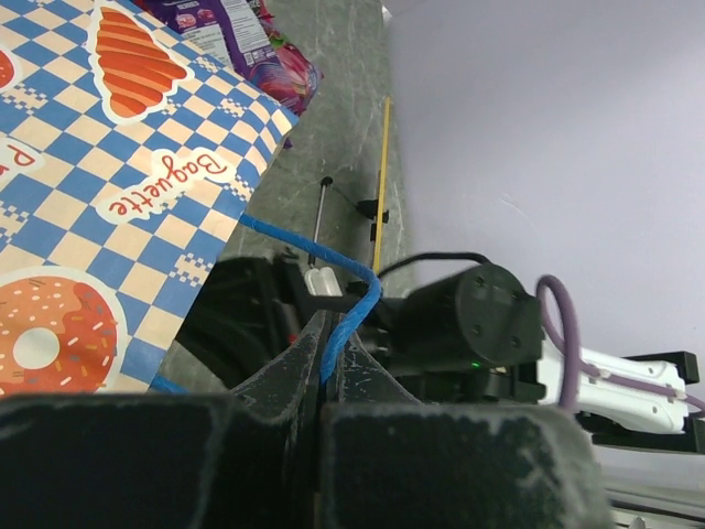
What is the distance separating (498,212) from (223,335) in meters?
0.722

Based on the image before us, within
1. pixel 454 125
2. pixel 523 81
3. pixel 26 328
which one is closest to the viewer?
pixel 26 328

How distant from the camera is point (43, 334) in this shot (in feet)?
0.441

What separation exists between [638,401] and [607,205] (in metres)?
0.481

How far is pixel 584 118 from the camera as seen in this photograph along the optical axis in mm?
758

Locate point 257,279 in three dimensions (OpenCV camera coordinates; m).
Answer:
(-0.060, 0.008, 0.274)

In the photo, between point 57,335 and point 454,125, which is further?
point 454,125

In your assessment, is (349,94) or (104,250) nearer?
(104,250)

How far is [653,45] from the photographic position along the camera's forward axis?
0.695 metres

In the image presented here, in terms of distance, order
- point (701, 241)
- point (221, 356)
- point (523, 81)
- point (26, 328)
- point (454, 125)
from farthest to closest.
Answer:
point (454, 125), point (523, 81), point (701, 241), point (221, 356), point (26, 328)

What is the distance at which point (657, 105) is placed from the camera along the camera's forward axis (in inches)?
27.40

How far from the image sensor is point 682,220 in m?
0.685

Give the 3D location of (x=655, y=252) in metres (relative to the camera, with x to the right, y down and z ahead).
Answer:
(0.506, -0.024, 0.708)

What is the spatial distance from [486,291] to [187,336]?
0.594ft

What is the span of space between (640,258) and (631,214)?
3.00 inches

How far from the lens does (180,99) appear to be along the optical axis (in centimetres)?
19.4

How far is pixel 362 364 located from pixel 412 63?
0.976 meters

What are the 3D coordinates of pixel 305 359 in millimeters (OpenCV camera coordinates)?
(-11, 23, 107)

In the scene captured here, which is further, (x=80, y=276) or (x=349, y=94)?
(x=349, y=94)

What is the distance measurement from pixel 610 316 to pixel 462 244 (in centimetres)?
30.4

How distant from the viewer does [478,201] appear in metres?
0.880

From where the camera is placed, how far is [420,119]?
944 mm

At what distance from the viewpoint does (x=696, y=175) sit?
671 mm
